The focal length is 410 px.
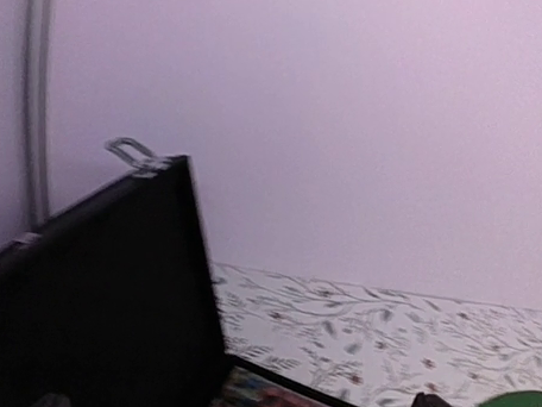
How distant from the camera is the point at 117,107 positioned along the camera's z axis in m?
0.45

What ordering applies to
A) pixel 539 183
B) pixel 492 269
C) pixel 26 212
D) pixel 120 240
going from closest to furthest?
1. pixel 120 240
2. pixel 26 212
3. pixel 539 183
4. pixel 492 269

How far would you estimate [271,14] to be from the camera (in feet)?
1.34

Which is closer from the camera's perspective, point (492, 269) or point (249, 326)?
point (249, 326)

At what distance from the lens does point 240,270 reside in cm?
55.5

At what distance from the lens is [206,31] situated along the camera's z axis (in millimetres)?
414

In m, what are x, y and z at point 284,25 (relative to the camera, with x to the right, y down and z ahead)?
(0.017, -0.193, 0.414)

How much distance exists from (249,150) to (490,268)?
0.42 m

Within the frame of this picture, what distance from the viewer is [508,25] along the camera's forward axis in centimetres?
40.8

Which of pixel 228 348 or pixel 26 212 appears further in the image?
pixel 26 212

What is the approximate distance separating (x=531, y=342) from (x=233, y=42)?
25.14 inches

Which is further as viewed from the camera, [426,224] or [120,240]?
[426,224]

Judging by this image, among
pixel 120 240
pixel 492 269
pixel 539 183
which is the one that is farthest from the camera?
pixel 492 269

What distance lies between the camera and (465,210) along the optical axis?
20.84 inches

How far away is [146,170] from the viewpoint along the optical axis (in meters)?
0.28

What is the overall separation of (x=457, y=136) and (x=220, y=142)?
298 mm

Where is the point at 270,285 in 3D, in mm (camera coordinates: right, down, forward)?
(0, 111, 545)

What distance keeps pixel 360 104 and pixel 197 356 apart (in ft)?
1.07

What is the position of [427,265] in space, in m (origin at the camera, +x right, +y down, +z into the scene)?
(0.236, 0.092, 0.575)

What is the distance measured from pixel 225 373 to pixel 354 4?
0.40 meters

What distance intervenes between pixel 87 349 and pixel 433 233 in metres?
0.48

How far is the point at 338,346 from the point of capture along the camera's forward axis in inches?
18.59

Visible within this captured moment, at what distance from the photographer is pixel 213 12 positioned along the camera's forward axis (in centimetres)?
40.4
